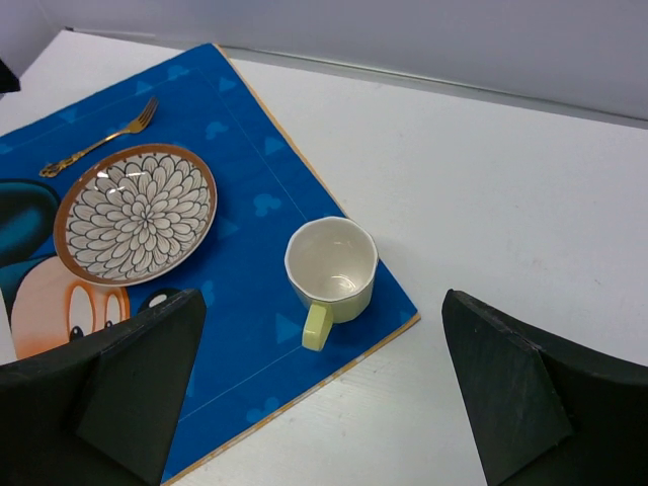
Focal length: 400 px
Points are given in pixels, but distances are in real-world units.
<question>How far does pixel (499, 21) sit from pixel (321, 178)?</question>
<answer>296mm</answer>
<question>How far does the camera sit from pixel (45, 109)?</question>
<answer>633mm</answer>
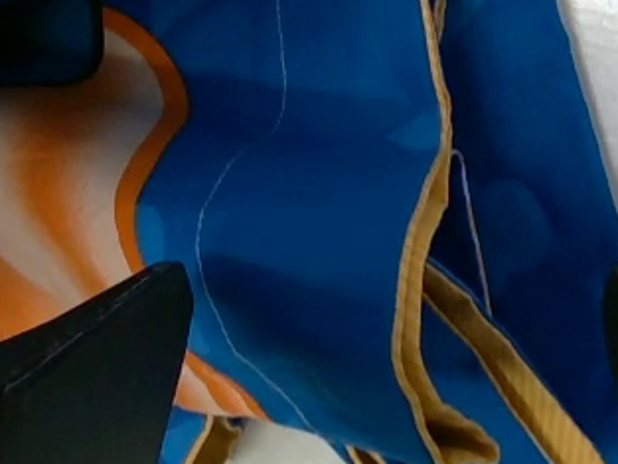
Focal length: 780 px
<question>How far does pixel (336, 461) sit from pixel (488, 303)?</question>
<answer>84mm</answer>
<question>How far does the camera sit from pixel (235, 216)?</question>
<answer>170mm</answer>
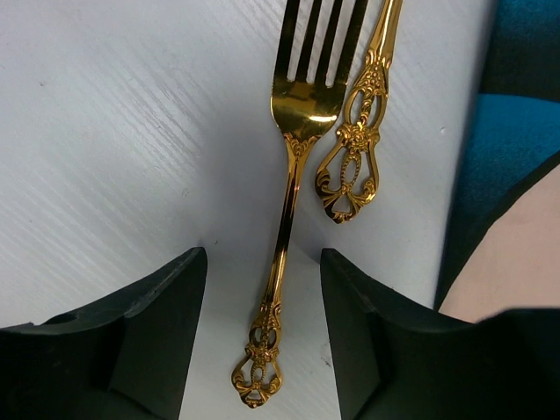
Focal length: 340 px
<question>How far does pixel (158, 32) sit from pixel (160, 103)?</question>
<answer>24mm</answer>
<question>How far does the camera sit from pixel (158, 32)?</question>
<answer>119mm</answer>
